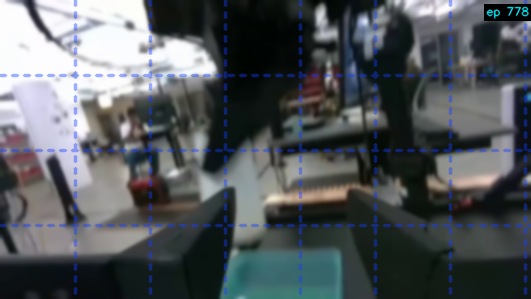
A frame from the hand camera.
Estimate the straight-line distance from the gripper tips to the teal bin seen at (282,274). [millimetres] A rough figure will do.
388
